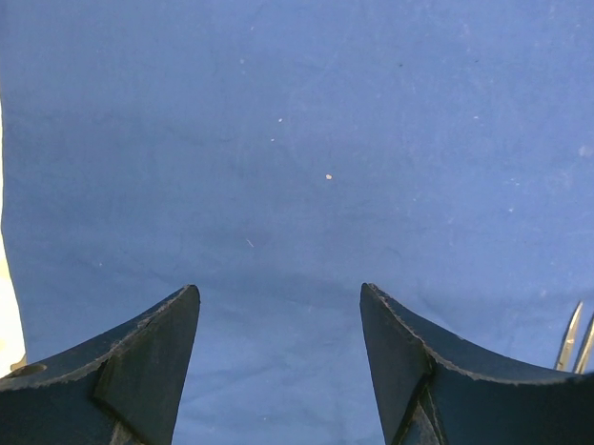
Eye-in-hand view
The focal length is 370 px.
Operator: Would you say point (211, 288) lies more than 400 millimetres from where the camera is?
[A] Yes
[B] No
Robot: [B]
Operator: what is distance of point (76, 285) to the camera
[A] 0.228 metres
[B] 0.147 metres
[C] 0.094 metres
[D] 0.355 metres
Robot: [A]
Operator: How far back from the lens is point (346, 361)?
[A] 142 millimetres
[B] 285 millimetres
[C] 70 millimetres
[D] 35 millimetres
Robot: [B]
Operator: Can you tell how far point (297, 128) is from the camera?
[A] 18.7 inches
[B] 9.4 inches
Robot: [B]
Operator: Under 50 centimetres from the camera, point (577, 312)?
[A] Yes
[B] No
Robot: [A]
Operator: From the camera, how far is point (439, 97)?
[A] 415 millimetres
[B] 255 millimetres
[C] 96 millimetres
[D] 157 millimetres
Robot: [B]
